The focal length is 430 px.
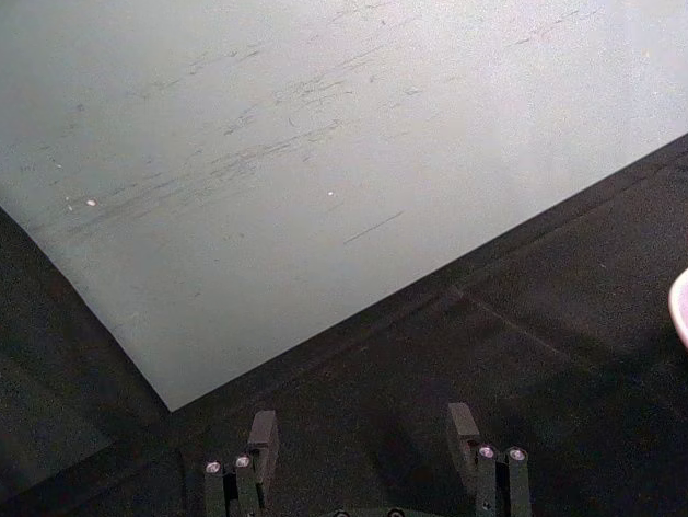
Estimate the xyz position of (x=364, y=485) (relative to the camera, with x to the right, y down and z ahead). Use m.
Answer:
(0.014, 0.148, 0.281)

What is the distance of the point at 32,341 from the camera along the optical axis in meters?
0.556

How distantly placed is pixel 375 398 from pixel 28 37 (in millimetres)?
590

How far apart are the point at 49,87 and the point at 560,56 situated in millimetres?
827

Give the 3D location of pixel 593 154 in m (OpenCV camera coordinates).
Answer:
(0.518, -0.215, 0.884)

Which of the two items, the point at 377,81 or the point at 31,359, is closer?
the point at 31,359

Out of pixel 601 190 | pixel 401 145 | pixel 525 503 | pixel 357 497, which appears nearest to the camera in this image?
pixel 525 503

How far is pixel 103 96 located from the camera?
56.7 centimetres

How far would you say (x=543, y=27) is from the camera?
75.1 cm

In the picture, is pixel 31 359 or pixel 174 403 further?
pixel 174 403

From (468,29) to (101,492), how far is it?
0.788 meters

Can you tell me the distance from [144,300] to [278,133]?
1.090ft

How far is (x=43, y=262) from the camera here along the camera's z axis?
22.43 inches

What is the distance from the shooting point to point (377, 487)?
0.907 feet

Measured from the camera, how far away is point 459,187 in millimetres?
798

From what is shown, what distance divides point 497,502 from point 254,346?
657mm

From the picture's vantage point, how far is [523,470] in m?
0.143

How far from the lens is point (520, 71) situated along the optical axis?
2.502 feet

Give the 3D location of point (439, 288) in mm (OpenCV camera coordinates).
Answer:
(94, 30, 428)

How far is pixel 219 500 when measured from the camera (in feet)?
0.461

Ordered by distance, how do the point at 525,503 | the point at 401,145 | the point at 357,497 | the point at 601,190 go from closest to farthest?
the point at 525,503
the point at 357,497
the point at 601,190
the point at 401,145

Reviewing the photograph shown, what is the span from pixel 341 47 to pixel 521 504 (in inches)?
25.69

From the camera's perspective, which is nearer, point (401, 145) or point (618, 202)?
point (618, 202)
